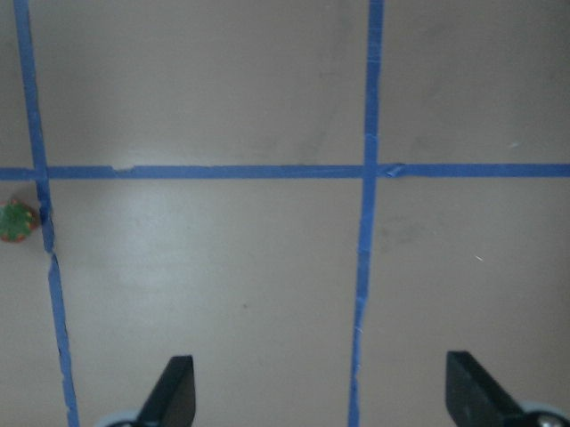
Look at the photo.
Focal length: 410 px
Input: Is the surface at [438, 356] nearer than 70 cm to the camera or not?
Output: Yes.
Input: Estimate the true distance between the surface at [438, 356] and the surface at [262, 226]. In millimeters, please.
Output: 181
